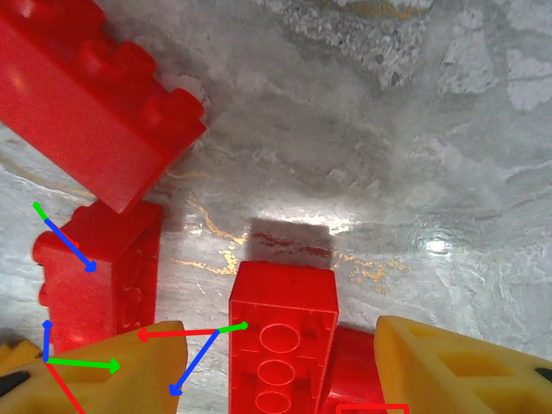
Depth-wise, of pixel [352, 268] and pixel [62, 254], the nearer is pixel [62, 254].
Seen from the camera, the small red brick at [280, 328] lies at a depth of 10.4 cm.
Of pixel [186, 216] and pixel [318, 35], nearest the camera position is pixel [318, 35].
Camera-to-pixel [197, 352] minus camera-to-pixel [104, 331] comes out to 4.7 cm.
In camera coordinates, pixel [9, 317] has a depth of 14.2 cm.
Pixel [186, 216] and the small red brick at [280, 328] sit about 4.7 cm from each other.
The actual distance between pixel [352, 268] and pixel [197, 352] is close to 7.6 cm.
